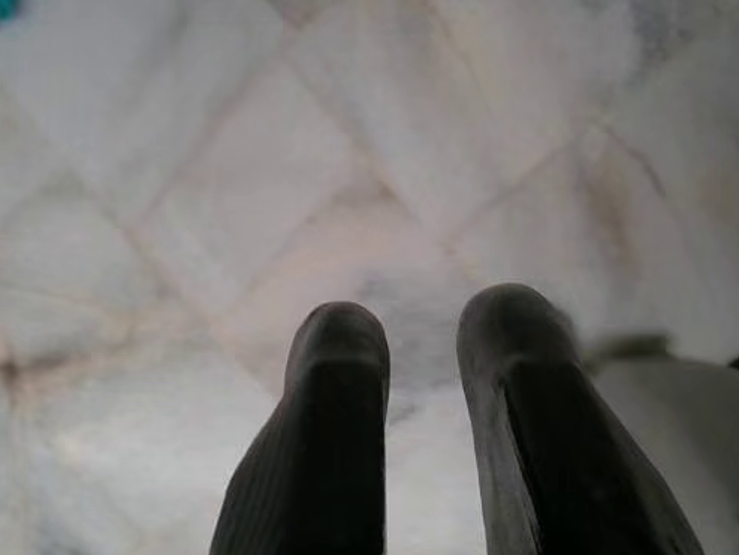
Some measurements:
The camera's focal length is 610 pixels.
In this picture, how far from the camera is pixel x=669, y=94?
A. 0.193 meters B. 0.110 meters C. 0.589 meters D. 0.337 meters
C
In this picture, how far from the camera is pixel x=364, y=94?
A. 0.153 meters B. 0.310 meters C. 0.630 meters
C
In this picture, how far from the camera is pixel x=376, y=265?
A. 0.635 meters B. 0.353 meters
A
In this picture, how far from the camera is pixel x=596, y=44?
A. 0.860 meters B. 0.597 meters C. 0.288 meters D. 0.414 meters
B
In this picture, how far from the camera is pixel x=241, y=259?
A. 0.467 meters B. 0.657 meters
B
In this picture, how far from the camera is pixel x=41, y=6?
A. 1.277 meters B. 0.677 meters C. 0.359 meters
B
